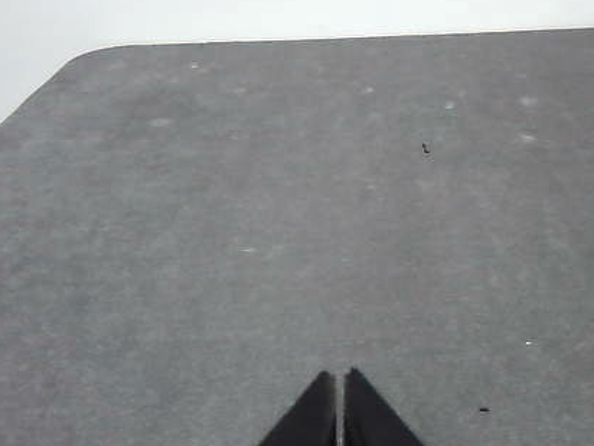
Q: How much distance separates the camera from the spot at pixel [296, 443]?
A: ~9.3cm
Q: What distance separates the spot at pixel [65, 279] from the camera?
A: ~36.1cm
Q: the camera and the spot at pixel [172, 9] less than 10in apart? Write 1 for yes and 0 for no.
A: 0
